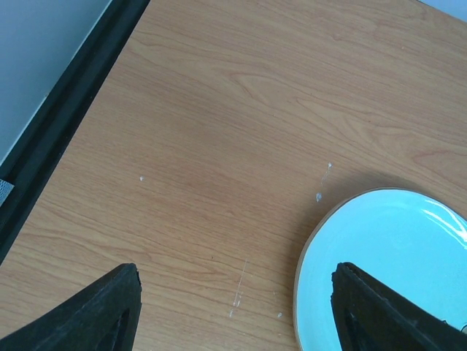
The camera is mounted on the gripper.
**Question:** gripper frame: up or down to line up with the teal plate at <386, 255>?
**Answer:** down

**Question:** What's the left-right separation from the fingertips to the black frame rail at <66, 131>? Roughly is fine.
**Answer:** 6 inches to the left

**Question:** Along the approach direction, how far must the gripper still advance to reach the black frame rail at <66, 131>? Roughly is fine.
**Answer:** approximately 7 inches

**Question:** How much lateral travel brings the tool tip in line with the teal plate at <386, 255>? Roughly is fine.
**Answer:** 5 inches to the right

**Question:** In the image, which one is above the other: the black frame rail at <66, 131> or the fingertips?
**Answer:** the black frame rail at <66, 131>

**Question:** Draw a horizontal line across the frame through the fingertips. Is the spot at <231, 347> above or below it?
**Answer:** below

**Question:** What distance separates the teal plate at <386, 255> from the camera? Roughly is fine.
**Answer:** approximately 10 inches

